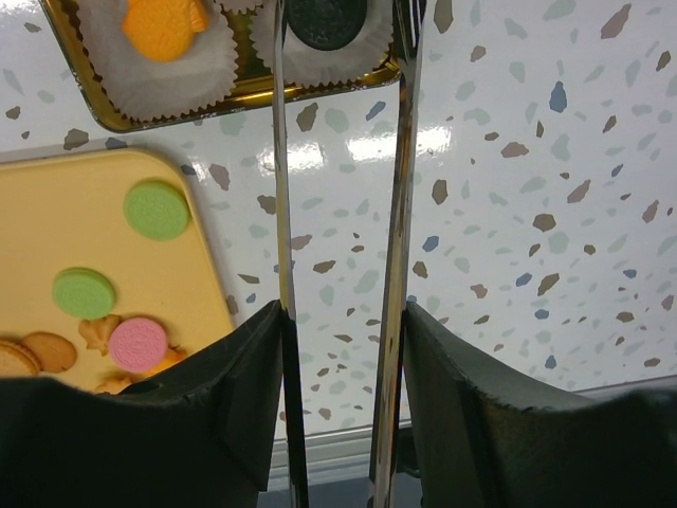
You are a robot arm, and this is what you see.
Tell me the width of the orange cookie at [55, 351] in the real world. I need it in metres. 0.027
